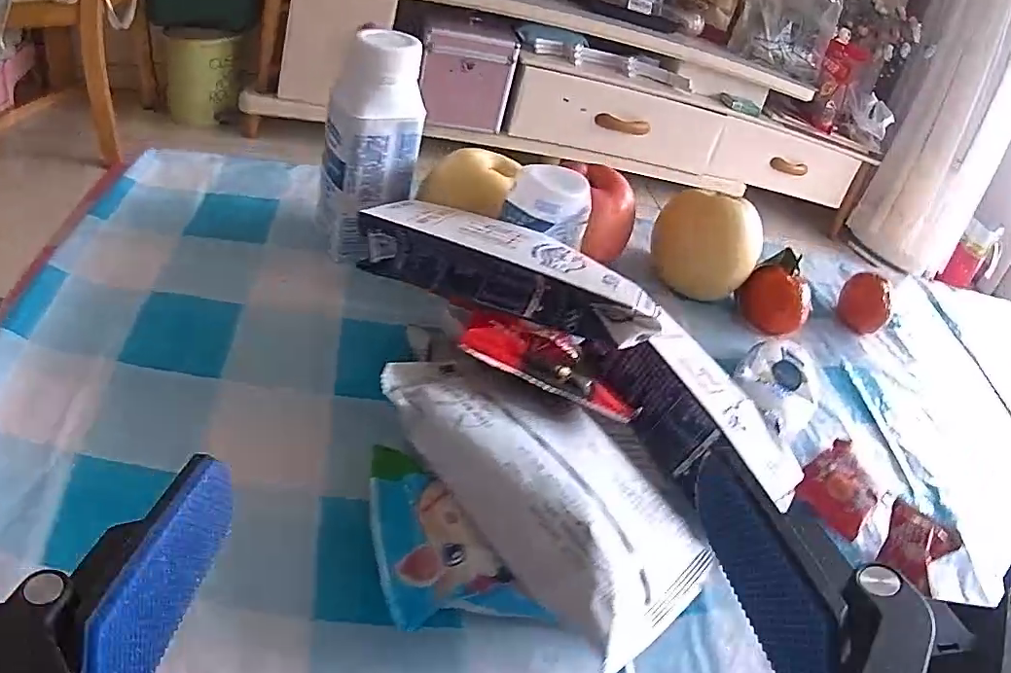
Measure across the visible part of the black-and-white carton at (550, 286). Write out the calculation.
Real size ≈ 14.7 cm
Endpoints: (355, 218), (660, 325)
Apparent size = √((660 - 355)² + (325 - 218)²) = 323 px
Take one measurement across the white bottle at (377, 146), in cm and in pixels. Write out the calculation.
Real size ≈ 5.3 cm
Endpoints: (325, 139), (417, 153)
Apparent size = √((417 - 325)² + (153 - 139)²) = 93 px
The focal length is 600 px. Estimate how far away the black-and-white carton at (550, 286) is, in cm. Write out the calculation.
Distance = focal length × real size / apparent size = 600 × 14.7 / 323 = 27.3 cm
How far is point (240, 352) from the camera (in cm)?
28.5
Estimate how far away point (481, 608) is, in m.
0.194
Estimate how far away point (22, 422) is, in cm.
21.4
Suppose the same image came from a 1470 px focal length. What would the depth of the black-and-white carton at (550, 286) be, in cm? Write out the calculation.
Distance = focal length × real size / apparent size = 1470 × 14.7 / 323 = 66.9 cm
